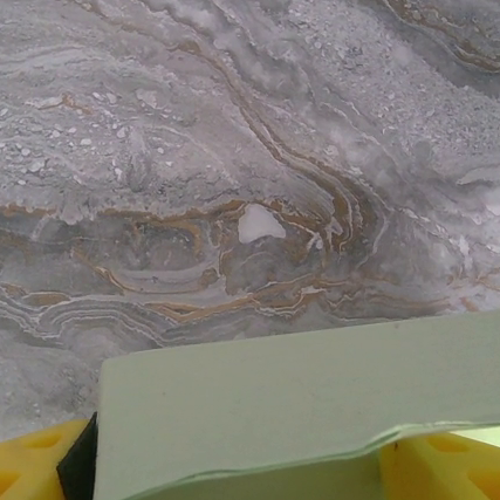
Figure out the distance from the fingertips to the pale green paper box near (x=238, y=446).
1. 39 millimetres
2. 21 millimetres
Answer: 2
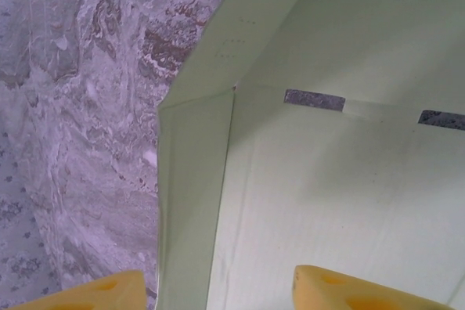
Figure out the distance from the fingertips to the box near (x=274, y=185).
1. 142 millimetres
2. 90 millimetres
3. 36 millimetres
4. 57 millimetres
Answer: 2
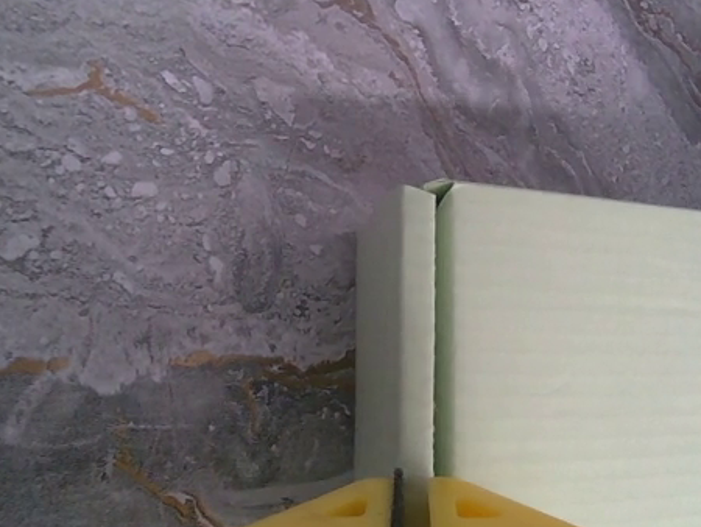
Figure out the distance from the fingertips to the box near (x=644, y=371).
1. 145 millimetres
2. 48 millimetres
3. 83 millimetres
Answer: 2
